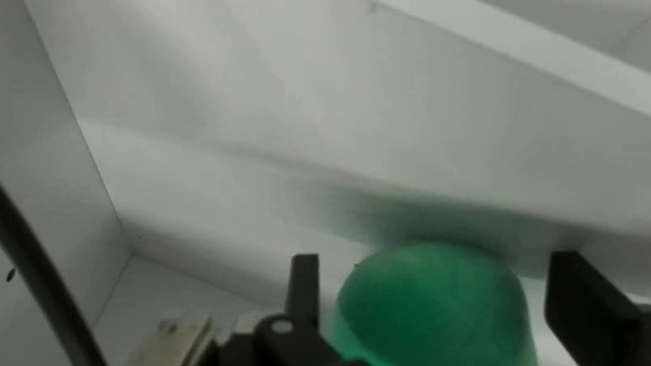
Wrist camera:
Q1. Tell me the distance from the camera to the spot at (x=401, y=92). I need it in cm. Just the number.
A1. 13

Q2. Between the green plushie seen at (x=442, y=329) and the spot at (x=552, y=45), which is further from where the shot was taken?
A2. green plushie seen at (x=442, y=329)

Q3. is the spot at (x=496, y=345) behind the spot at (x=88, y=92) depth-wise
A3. Nope.

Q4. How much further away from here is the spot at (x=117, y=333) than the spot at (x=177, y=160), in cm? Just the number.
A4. 12

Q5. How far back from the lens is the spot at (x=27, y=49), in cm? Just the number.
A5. 16

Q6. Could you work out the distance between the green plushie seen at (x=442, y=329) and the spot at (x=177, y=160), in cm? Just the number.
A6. 11

